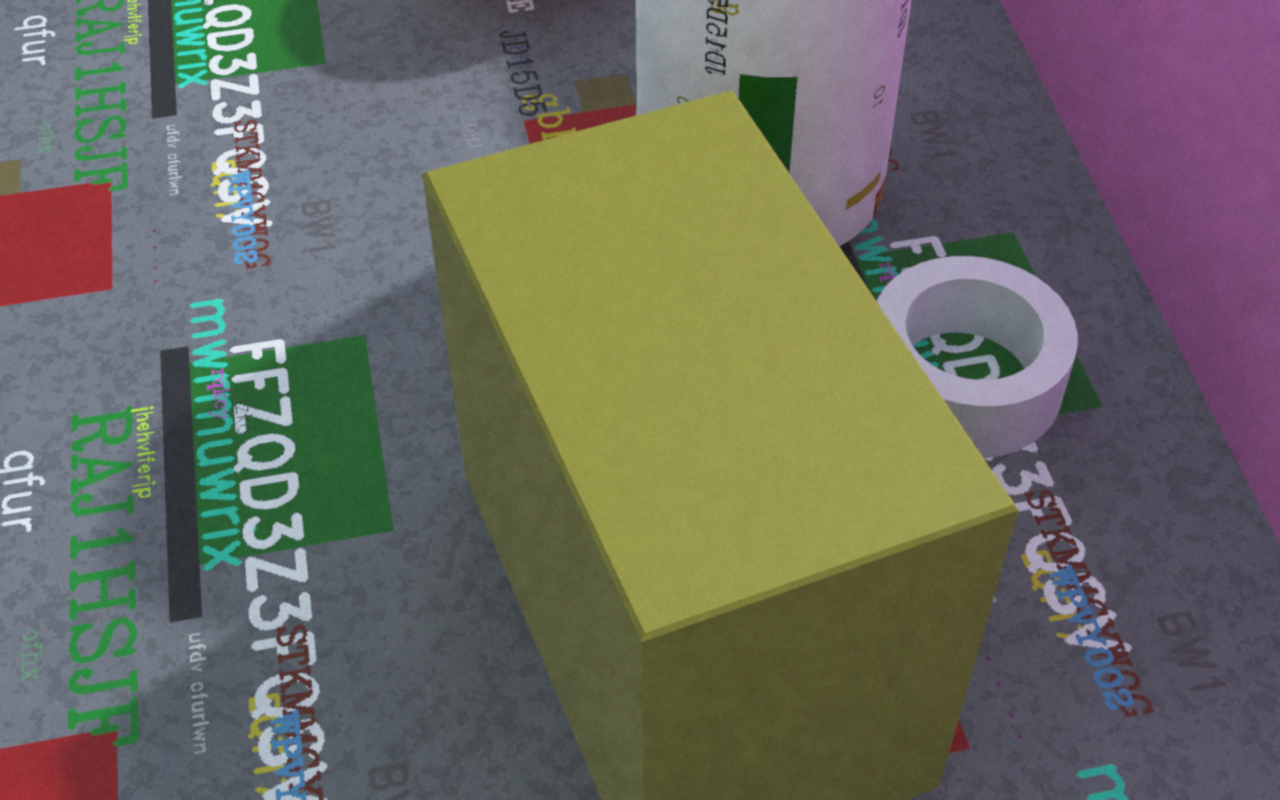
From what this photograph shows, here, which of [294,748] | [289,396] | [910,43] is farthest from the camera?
[910,43]

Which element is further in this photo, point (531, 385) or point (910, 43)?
point (910, 43)

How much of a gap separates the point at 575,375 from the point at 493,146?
0.193m

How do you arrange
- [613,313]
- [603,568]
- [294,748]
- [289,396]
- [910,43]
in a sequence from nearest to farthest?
[603,568]
[613,313]
[294,748]
[289,396]
[910,43]

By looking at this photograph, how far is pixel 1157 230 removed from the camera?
407mm

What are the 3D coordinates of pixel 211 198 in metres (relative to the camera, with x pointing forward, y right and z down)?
(0.440, -0.115, -0.054)

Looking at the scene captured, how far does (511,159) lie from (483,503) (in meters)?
0.087

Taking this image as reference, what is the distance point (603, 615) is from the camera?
26.5 cm

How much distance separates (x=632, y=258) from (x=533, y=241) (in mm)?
18

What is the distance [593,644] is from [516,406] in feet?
0.141

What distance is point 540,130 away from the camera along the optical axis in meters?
0.457

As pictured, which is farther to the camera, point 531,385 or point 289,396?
point 289,396

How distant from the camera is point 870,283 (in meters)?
0.419

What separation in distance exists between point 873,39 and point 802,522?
0.514ft

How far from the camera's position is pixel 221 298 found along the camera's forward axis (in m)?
0.416

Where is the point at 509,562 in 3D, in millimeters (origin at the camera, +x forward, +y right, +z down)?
(351, -28, 35)

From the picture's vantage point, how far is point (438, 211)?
302 mm

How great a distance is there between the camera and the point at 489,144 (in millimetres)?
454

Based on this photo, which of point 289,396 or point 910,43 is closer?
point 289,396

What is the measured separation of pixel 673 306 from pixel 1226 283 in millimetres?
157

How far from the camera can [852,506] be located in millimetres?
256

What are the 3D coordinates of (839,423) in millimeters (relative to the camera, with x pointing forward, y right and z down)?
(267, 32, 4)

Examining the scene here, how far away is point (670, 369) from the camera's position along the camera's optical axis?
0.274m
